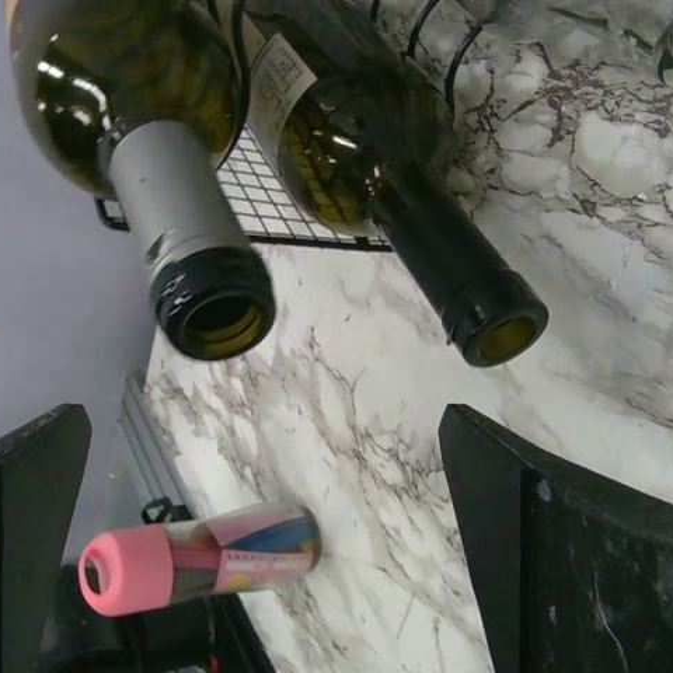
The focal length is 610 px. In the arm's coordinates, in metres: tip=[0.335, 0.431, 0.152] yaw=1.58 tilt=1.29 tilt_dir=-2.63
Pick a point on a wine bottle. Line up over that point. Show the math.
Wine bottle: at (348, 112)
Going straight down, the gripper lands at: (597, 414)
Offset right in the picture ~ -0.046 m
Offset up in the picture ~ 0.115 m
Picture right, in the arm's axes = (cos(yaw), sin(yaw)) = (cos(1.58), sin(1.58)) = (-0.009, 1.000)
Picture up, in the arm's axes = (-sin(yaw), cos(yaw)) = (-1.000, -0.009)
Move = offset right * picture right + offset up * picture up = -0.046 * (-0.009, 1.000) + 0.115 * (-1.000, -0.009) = (-0.115, -0.047) m
New position = tip + move = (0.335, 0.431) + (-0.115, -0.047) = (0.220, 0.384) m
Distance to move = sqrt((-0.115)**2 + (-0.047)**2) = 0.124 m
Lined up to begin with (within 0.02 m)? 0.124 >= 0.02, so no
